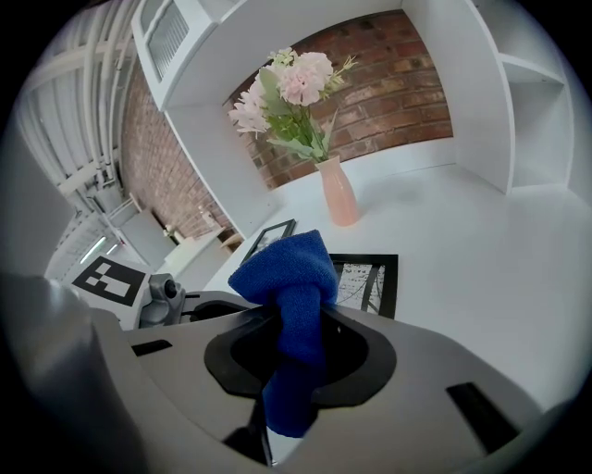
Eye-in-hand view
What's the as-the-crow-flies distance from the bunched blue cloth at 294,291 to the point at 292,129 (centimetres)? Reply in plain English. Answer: I get 19.6 centimeters.
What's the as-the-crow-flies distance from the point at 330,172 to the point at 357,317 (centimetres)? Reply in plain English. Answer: I get 21.6 centimeters.
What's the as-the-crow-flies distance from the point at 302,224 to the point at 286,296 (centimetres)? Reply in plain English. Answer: I get 28.4 centimeters.
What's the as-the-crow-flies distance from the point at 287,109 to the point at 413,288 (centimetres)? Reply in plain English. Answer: I get 24.6 centimeters.
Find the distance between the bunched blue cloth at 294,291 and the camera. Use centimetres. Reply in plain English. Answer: 8.6 centimeters or so.
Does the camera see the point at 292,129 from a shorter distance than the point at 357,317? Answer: no
